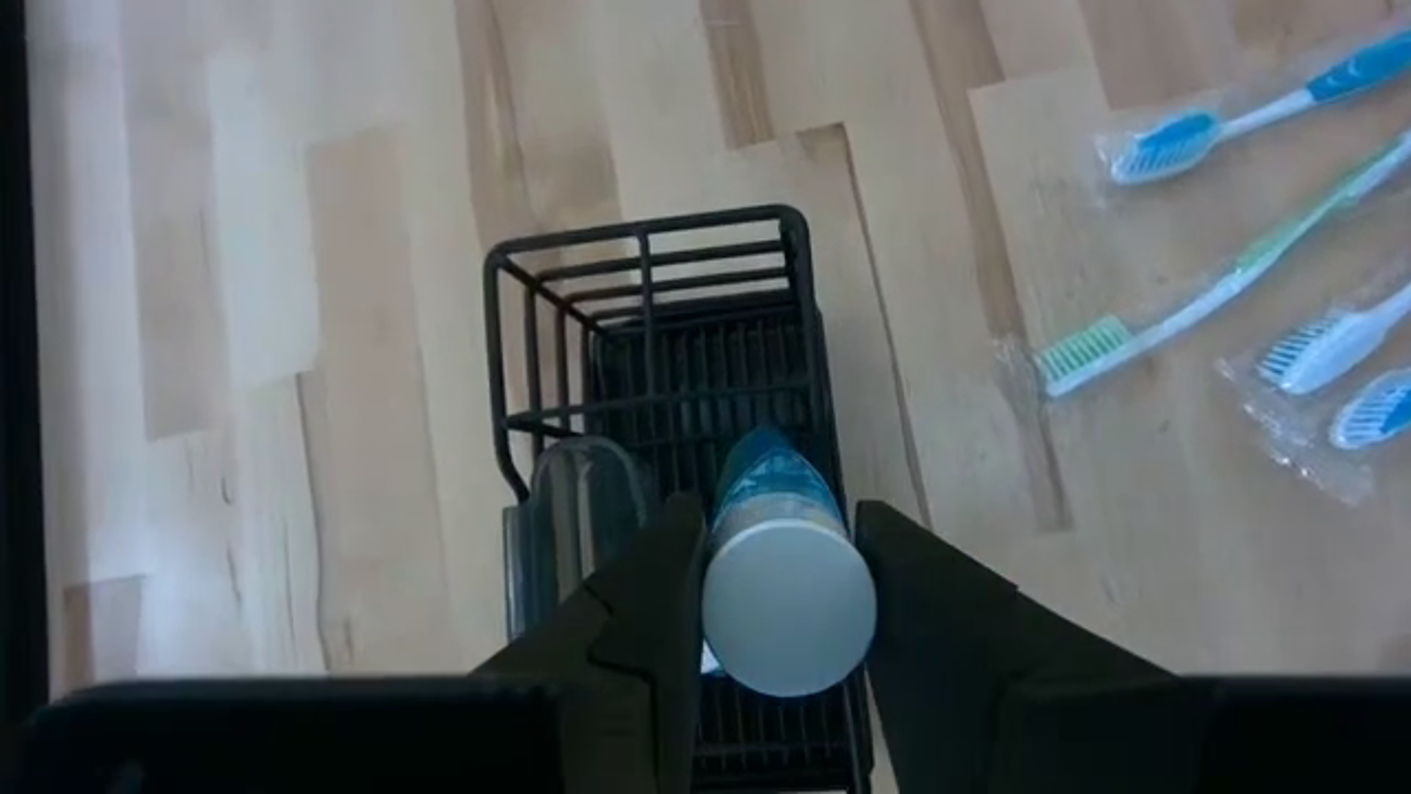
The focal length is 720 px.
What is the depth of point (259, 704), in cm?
3.5
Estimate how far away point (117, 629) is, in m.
0.289
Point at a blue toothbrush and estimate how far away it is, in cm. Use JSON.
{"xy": [1169, 151], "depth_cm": 23.2}
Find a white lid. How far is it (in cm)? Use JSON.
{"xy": [785, 592], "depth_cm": 9.1}
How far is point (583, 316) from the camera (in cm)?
26.0
